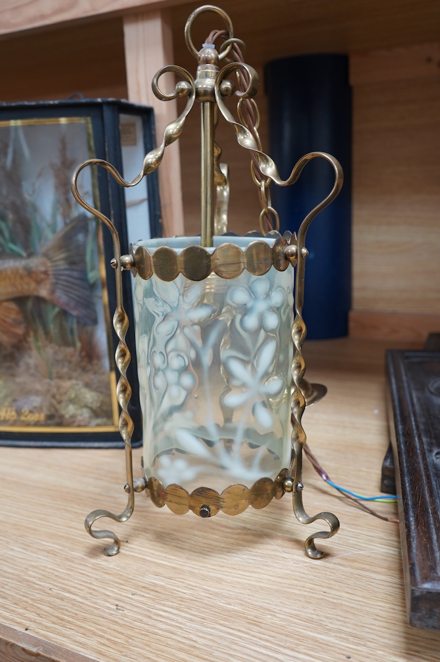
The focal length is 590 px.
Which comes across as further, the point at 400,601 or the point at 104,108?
the point at 104,108

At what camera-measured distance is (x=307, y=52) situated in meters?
0.90

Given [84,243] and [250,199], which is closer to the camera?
[84,243]

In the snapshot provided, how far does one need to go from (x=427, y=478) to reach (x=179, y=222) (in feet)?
1.21

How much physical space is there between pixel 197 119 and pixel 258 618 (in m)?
0.88

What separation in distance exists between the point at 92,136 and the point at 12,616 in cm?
41

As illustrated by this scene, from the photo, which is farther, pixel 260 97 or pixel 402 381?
pixel 260 97

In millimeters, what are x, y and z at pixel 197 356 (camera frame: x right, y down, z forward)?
(-16, 18, 432)

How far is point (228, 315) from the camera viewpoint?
426mm

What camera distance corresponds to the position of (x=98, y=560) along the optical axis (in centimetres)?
45

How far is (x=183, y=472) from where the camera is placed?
0.44 meters

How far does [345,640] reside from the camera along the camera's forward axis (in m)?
0.35

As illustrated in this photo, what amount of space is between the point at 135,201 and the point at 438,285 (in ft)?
1.93

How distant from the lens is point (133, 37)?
624 millimetres

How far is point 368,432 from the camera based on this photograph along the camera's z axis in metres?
0.64

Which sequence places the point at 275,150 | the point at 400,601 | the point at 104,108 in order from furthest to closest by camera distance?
1. the point at 275,150
2. the point at 104,108
3. the point at 400,601

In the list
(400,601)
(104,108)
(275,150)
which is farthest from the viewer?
(275,150)

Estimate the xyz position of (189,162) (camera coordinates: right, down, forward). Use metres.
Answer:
(-0.06, -0.31, 1.10)

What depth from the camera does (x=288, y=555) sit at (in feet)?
1.44

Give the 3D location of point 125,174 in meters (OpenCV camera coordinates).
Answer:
(-0.10, -0.16, 0.61)

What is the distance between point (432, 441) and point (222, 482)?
191 millimetres

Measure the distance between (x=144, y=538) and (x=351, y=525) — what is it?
0.17m

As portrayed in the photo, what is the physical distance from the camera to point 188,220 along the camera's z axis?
3.68ft
